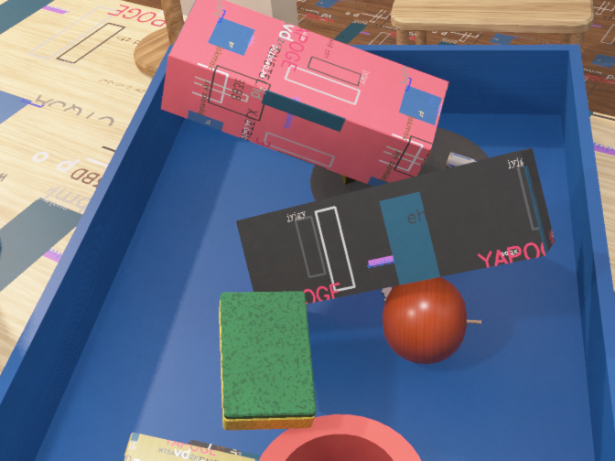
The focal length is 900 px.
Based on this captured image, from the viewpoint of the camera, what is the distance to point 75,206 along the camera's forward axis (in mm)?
850

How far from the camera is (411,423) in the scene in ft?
2.06

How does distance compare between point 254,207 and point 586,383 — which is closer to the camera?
point 586,383

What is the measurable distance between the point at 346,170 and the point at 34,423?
307 millimetres

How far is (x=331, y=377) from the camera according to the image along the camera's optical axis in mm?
666

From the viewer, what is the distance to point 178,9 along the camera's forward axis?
1.00 metres

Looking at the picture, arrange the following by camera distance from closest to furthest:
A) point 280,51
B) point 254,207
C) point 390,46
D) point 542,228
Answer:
point 542,228, point 280,51, point 254,207, point 390,46

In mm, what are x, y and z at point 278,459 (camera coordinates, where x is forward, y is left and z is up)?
(558, 18, -142)

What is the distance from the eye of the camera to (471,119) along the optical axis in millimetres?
898

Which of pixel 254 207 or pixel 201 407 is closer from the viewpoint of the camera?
pixel 201 407

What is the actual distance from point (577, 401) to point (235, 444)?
0.24 metres

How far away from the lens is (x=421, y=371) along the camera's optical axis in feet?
2.18

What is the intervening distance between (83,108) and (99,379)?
39.7 cm

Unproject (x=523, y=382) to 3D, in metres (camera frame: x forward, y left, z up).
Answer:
(0.649, -0.154, -0.109)

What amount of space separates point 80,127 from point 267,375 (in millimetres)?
486

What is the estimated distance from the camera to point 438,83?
28.23 inches

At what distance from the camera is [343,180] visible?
32.44 inches
